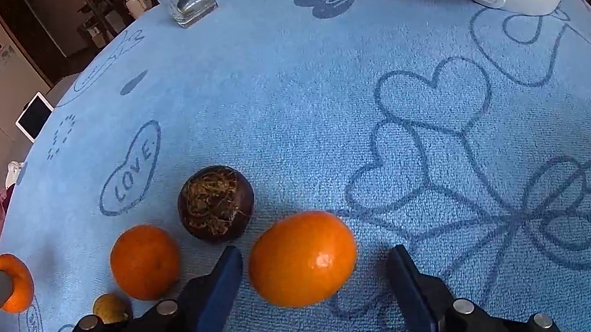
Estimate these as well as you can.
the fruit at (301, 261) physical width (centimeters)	4.3
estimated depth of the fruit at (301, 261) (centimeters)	9.9
